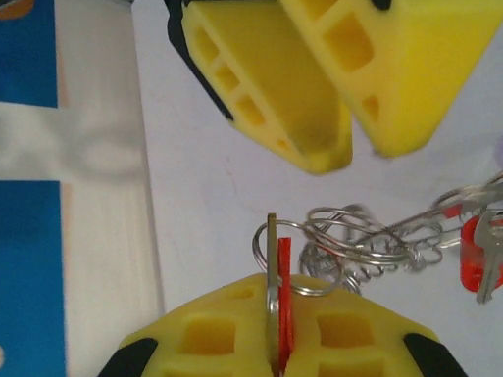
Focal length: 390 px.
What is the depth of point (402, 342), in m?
0.061
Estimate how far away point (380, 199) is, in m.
0.307
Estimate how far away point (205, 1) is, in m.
0.109
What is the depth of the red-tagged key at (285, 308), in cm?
6.9
